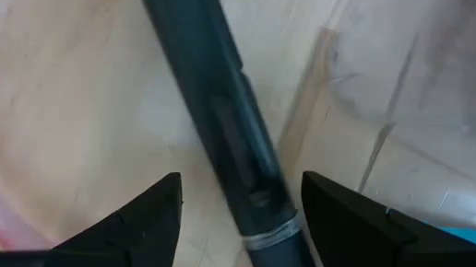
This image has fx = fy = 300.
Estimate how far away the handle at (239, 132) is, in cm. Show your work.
True size ≈ 2.7 cm
Opposite edges: (205, 147), (263, 122)
Apparent size = √((263 - 205)² + (147 - 122)²) = 63 px
Depth = focal length · true size / apparent size = 300 · 2.7 / 63 = 12.9 cm
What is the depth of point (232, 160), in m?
0.12
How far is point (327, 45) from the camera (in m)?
0.13
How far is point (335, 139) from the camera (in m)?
0.14
